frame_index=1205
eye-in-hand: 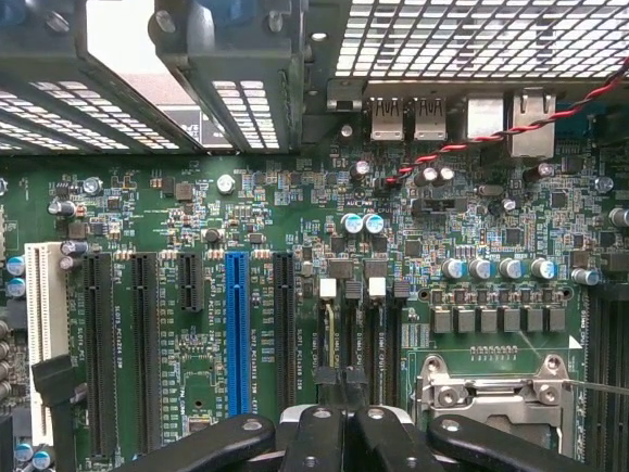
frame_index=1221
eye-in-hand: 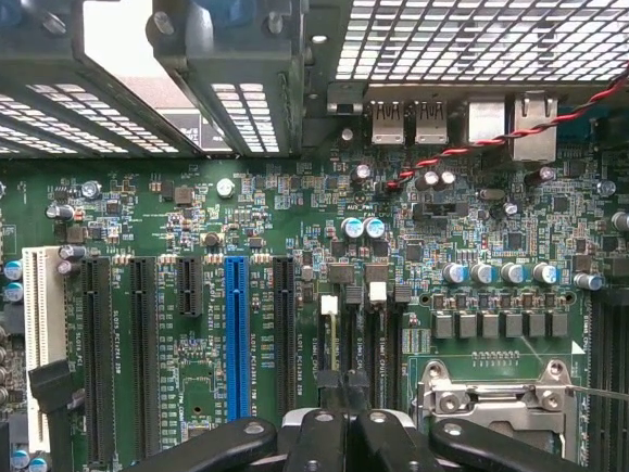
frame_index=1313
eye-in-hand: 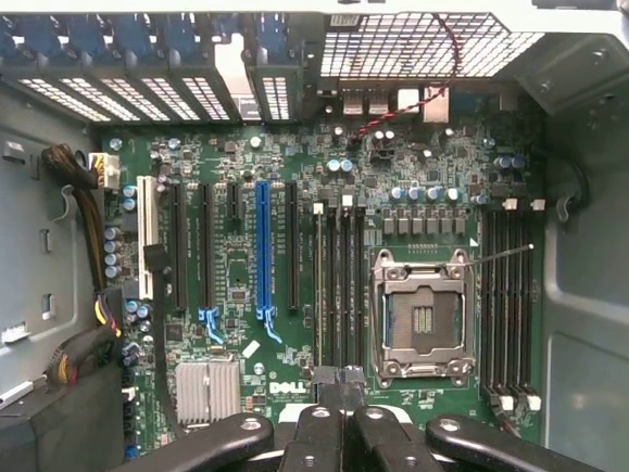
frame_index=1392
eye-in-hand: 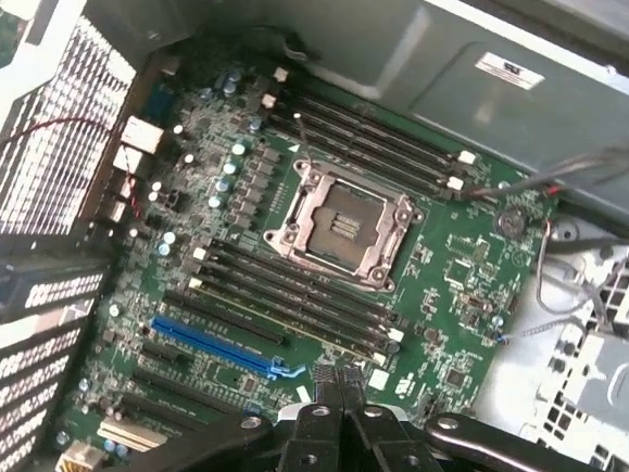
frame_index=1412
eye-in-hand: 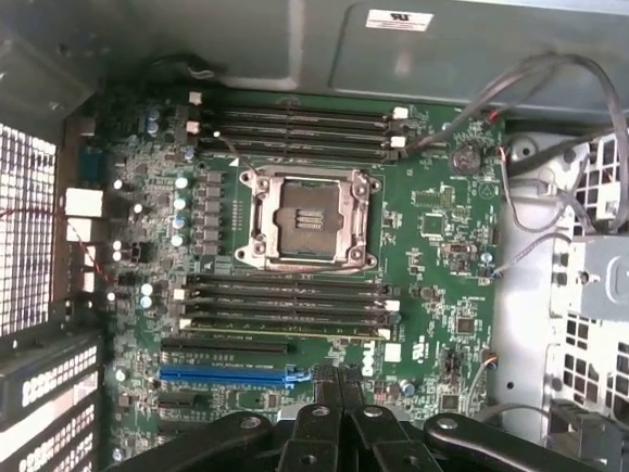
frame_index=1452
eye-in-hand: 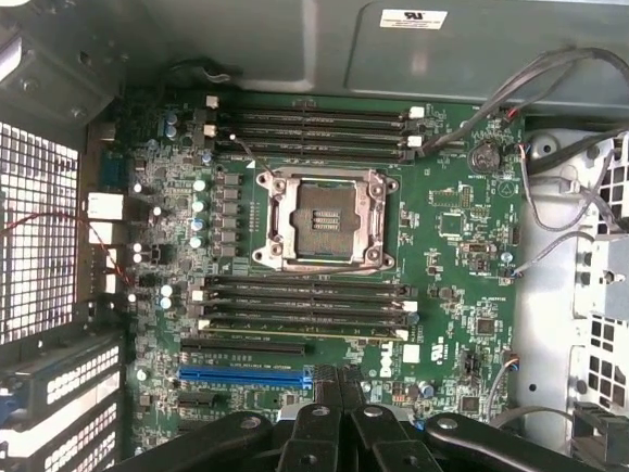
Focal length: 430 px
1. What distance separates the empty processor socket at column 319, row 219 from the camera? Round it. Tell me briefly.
I'd estimate 12 in.
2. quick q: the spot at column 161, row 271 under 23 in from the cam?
yes
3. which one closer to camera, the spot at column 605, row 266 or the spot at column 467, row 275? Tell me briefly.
The nearer one is the spot at column 605, row 266.
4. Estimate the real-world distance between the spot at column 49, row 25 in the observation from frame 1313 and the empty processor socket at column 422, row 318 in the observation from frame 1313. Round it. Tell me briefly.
11 in or so.
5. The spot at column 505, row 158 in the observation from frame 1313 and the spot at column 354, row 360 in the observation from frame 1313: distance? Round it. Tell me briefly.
Looks like 7 in.
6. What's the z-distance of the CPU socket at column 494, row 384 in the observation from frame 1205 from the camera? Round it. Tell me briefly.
7 in.
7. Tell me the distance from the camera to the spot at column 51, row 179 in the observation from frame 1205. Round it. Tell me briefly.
About 7 in.
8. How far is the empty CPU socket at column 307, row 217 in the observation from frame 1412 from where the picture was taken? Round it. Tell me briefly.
Looks like 12 in.
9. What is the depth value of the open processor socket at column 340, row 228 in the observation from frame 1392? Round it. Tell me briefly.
Looks like 12 in.
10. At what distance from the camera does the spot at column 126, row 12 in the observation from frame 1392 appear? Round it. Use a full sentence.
The spot at column 126, row 12 in the observation from frame 1392 sits about 8 in away.
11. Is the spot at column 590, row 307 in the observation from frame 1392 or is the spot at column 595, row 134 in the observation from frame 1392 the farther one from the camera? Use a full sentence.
I'd go with the spot at column 590, row 307 in the observation from frame 1392.
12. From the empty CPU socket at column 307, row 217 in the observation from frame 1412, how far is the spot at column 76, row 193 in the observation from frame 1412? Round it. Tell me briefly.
6 in
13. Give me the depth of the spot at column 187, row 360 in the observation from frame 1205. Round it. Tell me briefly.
The depth is 8 in.
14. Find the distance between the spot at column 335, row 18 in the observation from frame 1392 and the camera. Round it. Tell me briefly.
Estimated at 9 in.
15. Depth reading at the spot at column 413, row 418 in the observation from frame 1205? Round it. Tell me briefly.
I'd say 8 in.
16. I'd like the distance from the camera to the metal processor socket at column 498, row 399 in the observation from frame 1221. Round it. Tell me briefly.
I'd estimate 7 in.
